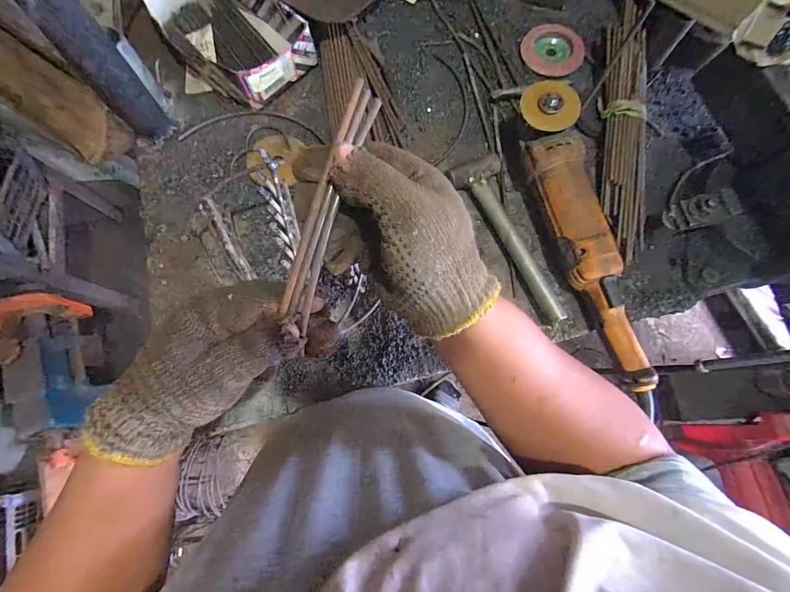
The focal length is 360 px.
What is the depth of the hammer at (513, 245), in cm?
47.2
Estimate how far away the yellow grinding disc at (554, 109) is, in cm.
43.6
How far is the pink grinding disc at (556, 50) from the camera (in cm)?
55.3
